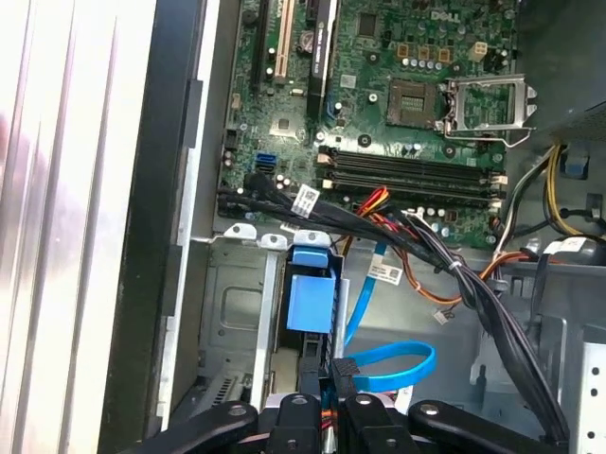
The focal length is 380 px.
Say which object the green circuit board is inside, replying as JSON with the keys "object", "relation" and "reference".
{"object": "green circuit board", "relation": "in", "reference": "computer case"}

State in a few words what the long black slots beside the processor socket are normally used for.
Holding memory modules

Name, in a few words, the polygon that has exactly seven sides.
A heptagon

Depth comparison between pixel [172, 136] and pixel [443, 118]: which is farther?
Pixel [443, 118].

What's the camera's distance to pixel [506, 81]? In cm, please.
31.3 cm.

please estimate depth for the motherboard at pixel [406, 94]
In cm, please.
32.9 cm.

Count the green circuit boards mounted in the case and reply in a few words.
One green circuit board

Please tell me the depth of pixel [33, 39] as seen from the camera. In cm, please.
34.3 cm.

